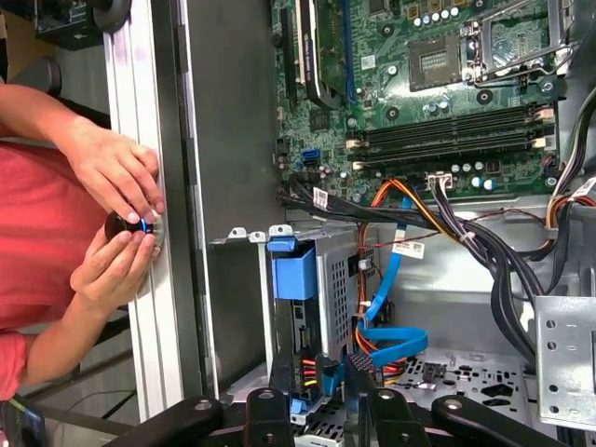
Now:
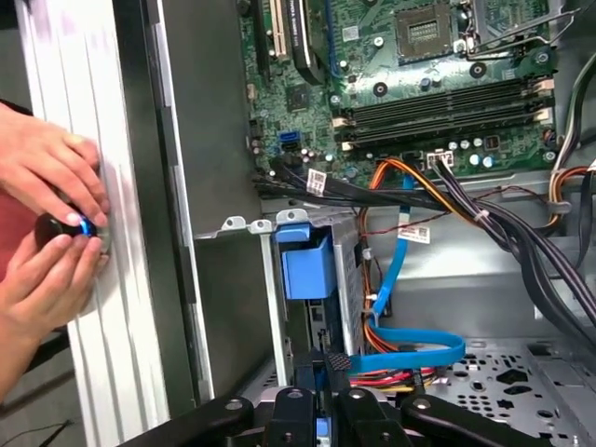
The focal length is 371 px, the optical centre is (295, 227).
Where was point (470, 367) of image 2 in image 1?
[461, 377]
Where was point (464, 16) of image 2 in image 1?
[471, 46]
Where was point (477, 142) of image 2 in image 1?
[478, 166]
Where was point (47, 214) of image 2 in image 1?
[114, 212]
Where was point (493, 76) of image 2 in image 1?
[499, 103]
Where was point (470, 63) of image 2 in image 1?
[477, 91]
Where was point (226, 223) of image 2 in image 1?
[232, 232]
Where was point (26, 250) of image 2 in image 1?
[99, 241]
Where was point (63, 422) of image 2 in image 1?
[132, 390]
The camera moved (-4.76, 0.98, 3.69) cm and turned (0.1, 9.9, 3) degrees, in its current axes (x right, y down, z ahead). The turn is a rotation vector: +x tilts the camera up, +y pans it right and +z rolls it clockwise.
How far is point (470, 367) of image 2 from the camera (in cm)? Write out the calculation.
In image 1: (461, 377)
Lens distortion: small
Without the rotation = (461, 377) rotated by (-0.1, -9.9, -3) degrees = (396, 362)
Disparity in x = 396 - 470 = -74 px
Pixels from centre = 396 - 295 = 101 px
Depth = (focal length * move right - pixels from centre * move ahead) / disparity = (371 * (-4.76) - 101 * 3.69) / (-74) = (-1765.96 - 372.69) / (-74) = -2138.65 / (-74) = 28.9 cm
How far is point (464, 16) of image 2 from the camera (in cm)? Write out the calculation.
In image 1: (471, 46)
Lens distortion: small
Without the rotation = (471, 46) rotated by (-0.1, -9.9, -3) degrees = (389, 51)
Disparity in x = 389 - 464 = -75 px
Pixels from centre = 389 - 295 = 94 px
Depth = (focal length * move right - pixels from centre * move ahead) / disparity = (371 * (-4.76) - 94 * 3.69) / (-75) = (-1765.96 - 346.86) / (-75) = -2112.82 / (-75) = 28.2 cm
